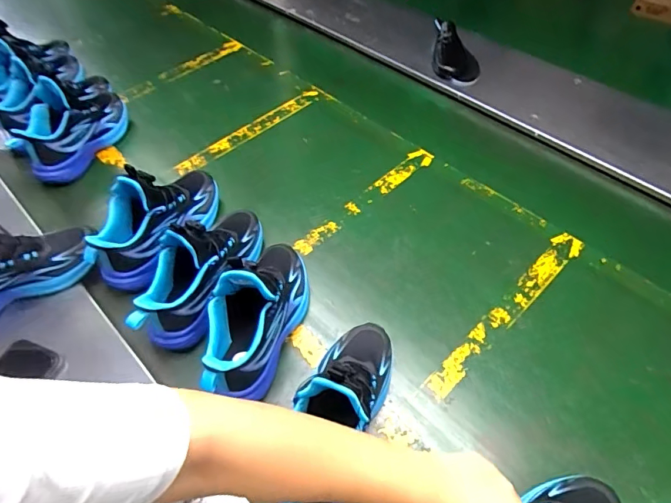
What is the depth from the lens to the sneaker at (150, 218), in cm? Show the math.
Edges: (101, 277), (209, 174)
Actual size parallel to the image plane ≈ 23.0 cm
Size in pixels = sqrt((209 - 101)^2 + (277 - 174)^2) = 149 px
Focal length ≈ 450 px
Depth = focal length * actual size / size in pixels = 450 * 23.0 / 149 = 69.5 cm
